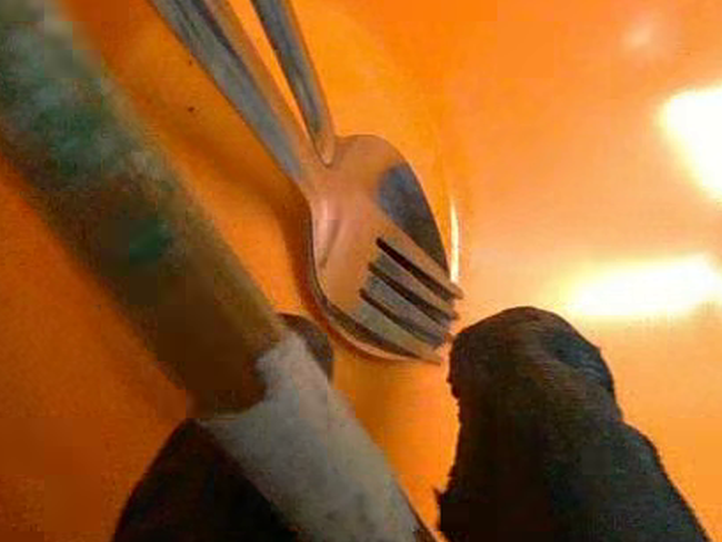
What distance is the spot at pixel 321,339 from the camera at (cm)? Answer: 9.5 cm
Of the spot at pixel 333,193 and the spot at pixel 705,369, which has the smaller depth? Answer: The spot at pixel 333,193
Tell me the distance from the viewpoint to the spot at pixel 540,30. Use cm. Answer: 15.5 cm
